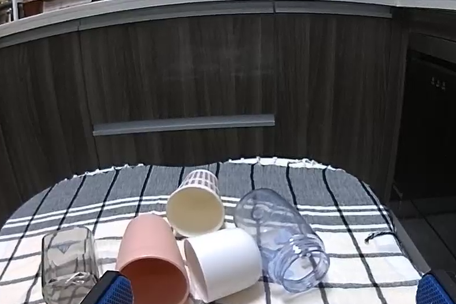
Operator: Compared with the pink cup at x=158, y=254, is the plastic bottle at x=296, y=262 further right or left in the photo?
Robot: right
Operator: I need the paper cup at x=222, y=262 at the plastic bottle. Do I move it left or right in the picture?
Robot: right
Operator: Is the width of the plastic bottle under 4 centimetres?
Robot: no
